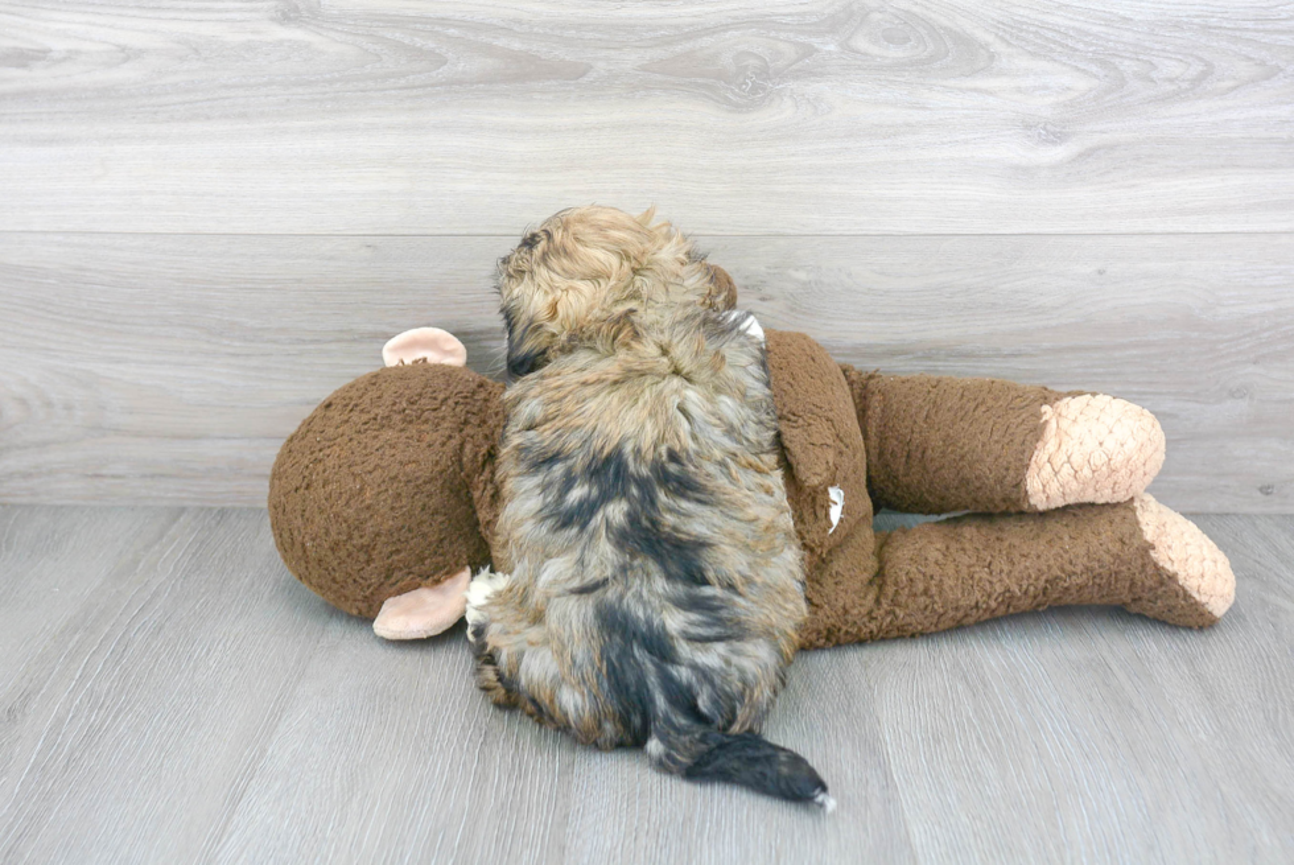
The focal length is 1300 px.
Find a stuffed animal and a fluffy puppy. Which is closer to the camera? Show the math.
Stuffed animal: at (844, 461), depth ≈ 64.4 cm
Fluffy puppy: at (642, 509), depth ≈ 56.0 cm
Comparison: 56.0 < 64.4
Closer: fluffy puppy
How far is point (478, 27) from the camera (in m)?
0.684
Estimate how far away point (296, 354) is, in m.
0.754
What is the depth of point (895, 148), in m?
0.695
